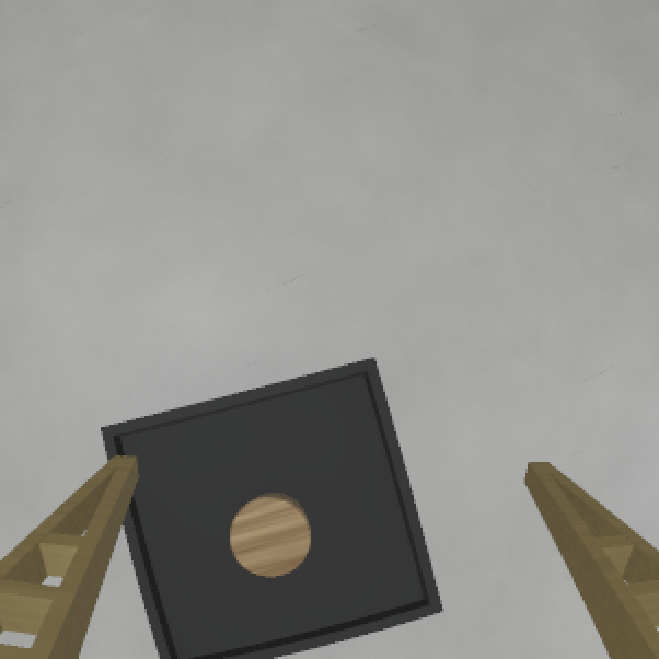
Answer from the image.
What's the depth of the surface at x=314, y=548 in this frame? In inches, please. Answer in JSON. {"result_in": 9.9}
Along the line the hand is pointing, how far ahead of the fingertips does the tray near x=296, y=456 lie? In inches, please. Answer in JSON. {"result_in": 5.2}
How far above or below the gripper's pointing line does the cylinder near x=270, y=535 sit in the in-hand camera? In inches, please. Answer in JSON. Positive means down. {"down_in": 3.0}
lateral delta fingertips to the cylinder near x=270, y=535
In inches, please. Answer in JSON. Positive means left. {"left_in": 0.6}
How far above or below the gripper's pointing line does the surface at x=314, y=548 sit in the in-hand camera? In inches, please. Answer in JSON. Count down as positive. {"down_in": 4.3}
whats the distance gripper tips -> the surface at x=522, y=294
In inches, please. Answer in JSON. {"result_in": 7.9}
